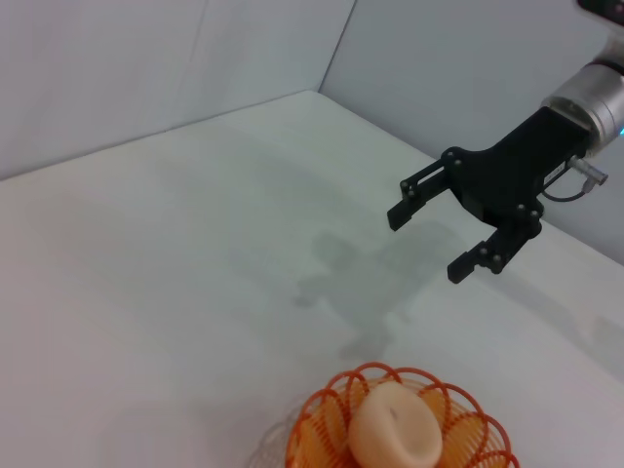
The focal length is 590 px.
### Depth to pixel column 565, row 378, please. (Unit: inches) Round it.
23 inches

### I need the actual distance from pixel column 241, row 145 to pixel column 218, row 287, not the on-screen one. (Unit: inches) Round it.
11 inches

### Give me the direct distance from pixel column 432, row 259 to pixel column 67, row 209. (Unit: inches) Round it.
15 inches

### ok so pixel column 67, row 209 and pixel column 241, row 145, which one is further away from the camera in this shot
pixel column 241, row 145

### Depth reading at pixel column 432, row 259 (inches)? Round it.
27 inches

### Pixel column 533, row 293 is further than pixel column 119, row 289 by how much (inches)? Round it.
10 inches

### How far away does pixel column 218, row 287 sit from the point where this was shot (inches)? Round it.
20 inches

